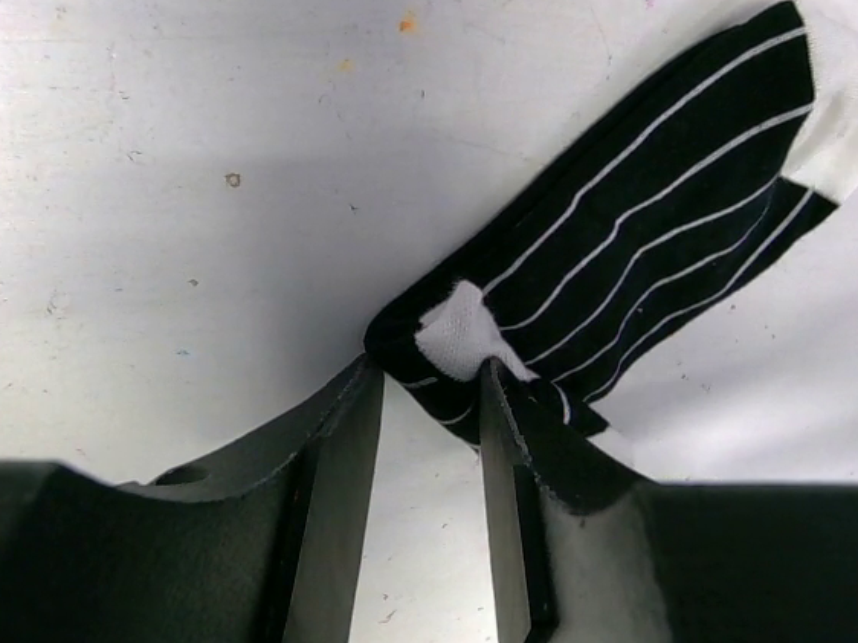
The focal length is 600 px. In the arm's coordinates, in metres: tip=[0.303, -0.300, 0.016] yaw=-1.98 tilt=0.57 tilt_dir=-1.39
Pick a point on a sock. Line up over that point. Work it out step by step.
Sock: at (739, 145)
Where the gripper would land: (427, 366)
Error right in the image ≈ 0.084 m
Error up in the image ≈ 0.046 m
Image right, in the arm's axes = (cos(yaw), sin(yaw)) = (cos(-1.98), sin(-1.98)) = (-0.398, -0.917)
Image up, in the arm's axes = (-sin(yaw), cos(yaw)) = (0.917, -0.398)
Move = error right × image right + error up × image up = 0.084 × (-0.398, -0.917) + 0.046 × (0.917, -0.398) = (0.009, -0.095) m
Goal = tip + move = (0.303, -0.300) + (0.009, -0.095) = (0.312, -0.395) m
Distance to move = √(0.009² + (-0.095)²) = 0.095 m
Already lined up (within 0.02 m)? 0.095 ≥ 0.02, so no
